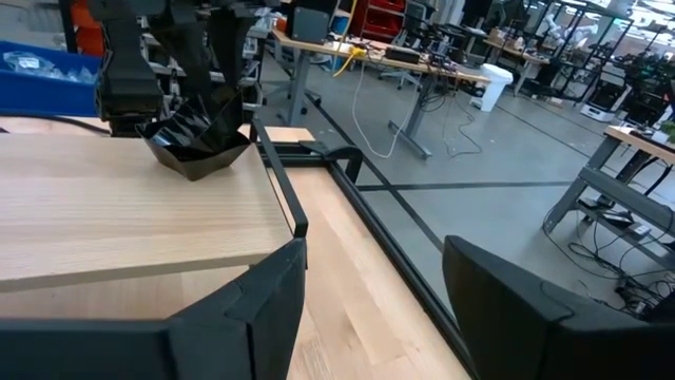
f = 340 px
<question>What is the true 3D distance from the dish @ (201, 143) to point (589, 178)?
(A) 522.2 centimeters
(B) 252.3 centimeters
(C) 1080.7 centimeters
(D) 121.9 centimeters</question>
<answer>(B)</answer>
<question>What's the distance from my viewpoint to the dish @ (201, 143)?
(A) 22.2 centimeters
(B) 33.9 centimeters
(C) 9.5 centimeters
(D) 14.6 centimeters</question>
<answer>(B)</answer>
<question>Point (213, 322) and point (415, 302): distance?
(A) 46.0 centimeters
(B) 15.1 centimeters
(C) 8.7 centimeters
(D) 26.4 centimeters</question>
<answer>(A)</answer>
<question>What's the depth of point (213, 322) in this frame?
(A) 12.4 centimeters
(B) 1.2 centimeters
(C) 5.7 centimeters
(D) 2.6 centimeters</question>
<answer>(C)</answer>
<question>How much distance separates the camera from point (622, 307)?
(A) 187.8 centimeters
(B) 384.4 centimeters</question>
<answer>(A)</answer>
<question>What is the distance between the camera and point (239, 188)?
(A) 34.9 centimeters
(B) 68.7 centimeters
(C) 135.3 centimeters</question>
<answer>(A)</answer>
